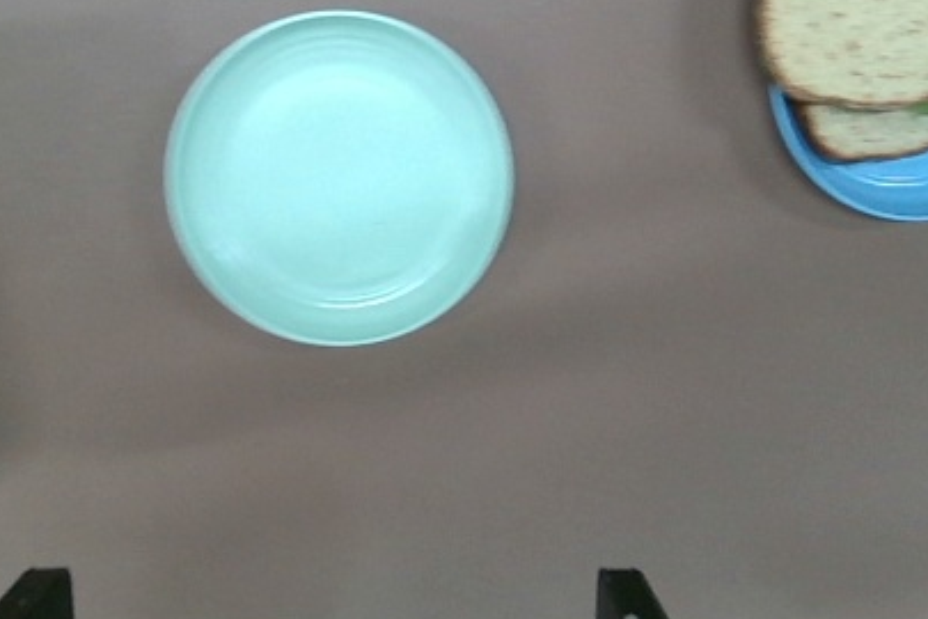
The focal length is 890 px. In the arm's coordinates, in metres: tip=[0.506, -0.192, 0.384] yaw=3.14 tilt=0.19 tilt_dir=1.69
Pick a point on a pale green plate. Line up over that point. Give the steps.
Pale green plate: at (337, 173)
Spot straight below the gripper: (361, 177)
Gap right in the picture ≈ -0.015 m
Gap up in the picture ≈ 0.004 m
Picture right, in the arm's axes = (cos(yaw), sin(yaw)) = (cos(3.14), sin(3.14)) = (-1.000, 0.002)
Picture up, in the arm's axes = (-sin(yaw), cos(yaw)) = (-0.002, -1.000)
Move = gap right · picture right + gap up · picture up = -0.015 · (-1.000, 0.002) + 0.004 · (-0.002, -1.000) = (0.015, -0.004) m
Target = tip + move = (0.506, -0.192) + (0.015, -0.004) = (0.521, -0.196) m
Length of the move = √(0.015² + (-0.004)²) = 0.016 m
Lined up before the move (within 0.02 m)? 0.016 < 0.02, so yes
